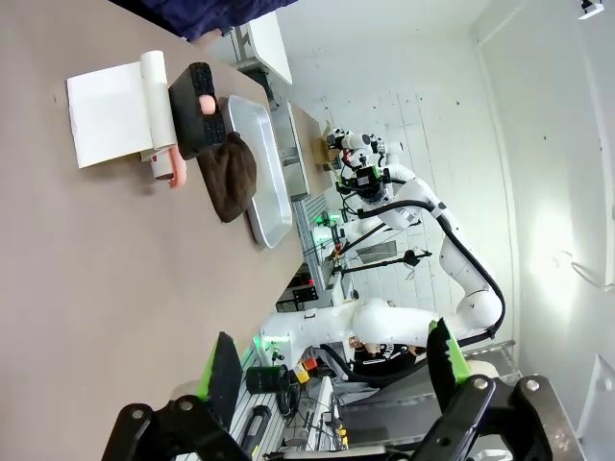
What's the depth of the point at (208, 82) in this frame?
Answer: Approx. 288mm.
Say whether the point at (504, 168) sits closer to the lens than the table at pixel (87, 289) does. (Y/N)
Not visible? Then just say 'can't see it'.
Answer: N.
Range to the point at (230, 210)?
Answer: Approx. 610mm.
